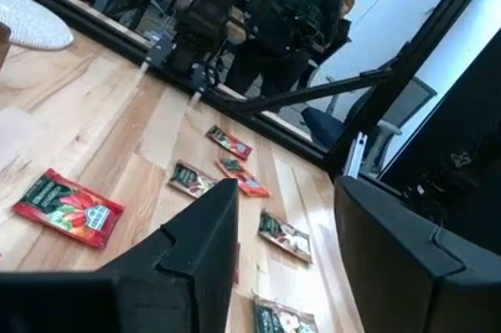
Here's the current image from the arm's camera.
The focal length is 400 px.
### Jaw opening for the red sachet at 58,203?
About 74 mm.

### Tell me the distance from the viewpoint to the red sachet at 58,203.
About 329 mm.

